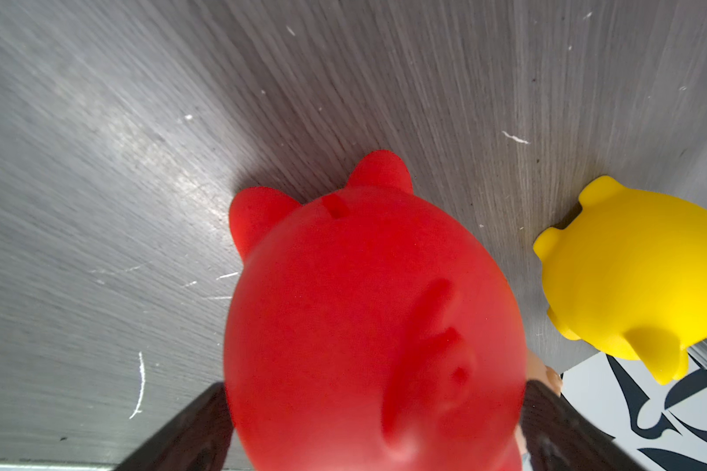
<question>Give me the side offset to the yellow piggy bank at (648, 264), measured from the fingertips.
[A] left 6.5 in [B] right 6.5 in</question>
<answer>[B] right 6.5 in</answer>
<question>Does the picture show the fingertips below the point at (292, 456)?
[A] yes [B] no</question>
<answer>[B] no</answer>
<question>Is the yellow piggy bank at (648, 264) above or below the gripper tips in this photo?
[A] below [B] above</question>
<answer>[B] above</answer>
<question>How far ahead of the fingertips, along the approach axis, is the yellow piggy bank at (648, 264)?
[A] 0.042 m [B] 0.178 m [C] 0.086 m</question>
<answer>[C] 0.086 m</answer>
